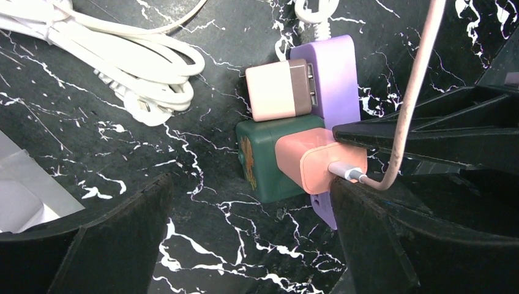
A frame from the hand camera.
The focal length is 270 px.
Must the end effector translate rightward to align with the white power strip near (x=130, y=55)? No
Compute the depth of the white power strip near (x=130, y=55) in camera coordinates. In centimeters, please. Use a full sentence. The distance from the camera to the white power strip near (x=130, y=55) is 16.8 centimeters.
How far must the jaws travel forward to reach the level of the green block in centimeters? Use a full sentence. To be level with the green block, the gripper must still advance 4.1 centimeters.
